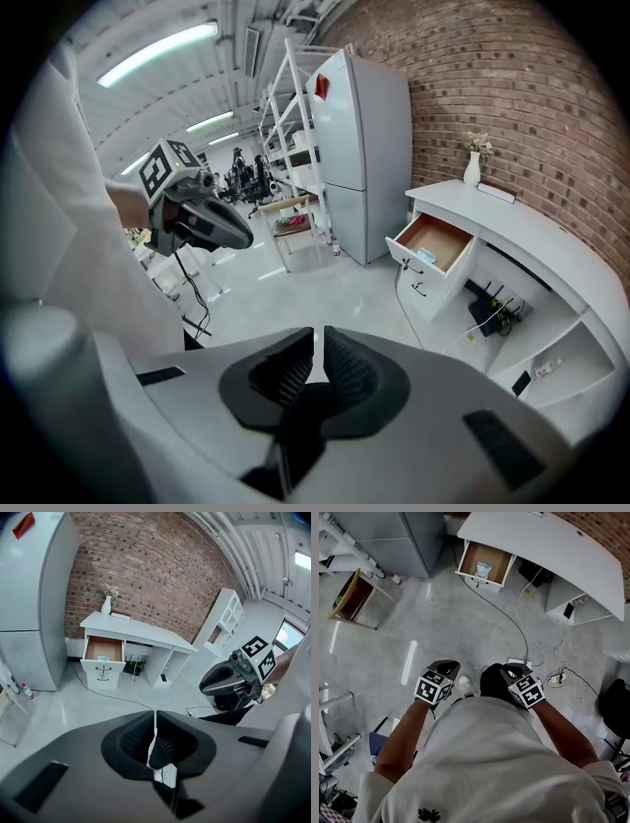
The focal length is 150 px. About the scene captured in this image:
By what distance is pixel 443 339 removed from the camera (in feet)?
2.41

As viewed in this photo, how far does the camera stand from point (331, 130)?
92.0 centimetres

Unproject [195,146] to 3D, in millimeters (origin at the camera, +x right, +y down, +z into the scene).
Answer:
(-4869, -4227, 4264)

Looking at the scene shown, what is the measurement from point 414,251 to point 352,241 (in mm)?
690

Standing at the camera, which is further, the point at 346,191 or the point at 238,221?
the point at 346,191

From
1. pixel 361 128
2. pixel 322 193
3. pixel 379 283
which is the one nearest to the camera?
pixel 361 128

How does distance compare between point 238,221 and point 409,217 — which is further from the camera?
point 409,217

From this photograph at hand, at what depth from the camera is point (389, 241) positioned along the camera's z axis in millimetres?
701

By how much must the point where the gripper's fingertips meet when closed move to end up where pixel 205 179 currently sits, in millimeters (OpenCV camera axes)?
(-168, -165, 83)

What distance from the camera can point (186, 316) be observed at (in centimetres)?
129.1

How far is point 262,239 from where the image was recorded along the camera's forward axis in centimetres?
228.1

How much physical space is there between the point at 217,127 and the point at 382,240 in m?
7.09

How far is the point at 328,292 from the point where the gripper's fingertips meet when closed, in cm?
120.6

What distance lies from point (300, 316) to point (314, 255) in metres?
0.76

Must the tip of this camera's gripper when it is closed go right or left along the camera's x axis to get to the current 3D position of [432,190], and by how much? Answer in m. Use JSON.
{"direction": "right", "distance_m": 0.616}

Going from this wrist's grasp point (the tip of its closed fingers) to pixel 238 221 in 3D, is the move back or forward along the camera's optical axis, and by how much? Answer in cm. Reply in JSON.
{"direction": "forward", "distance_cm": 11.2}

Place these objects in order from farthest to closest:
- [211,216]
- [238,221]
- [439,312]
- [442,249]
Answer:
[439,312] → [442,249] → [238,221] → [211,216]

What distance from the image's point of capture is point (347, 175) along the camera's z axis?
1015mm

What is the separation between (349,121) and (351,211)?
2.141ft

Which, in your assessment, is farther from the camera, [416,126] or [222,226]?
[416,126]

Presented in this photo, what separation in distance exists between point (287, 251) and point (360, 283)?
100.0cm

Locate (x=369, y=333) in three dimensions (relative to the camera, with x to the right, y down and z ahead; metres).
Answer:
(0.367, 0.567, 0.922)

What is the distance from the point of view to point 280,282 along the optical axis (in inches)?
58.03

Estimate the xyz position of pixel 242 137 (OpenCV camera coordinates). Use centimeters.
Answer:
(-309.3, -477.9, 498.9)

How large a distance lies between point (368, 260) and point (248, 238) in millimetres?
1342

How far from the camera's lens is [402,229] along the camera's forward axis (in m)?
1.42

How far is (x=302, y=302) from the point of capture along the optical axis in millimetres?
1231
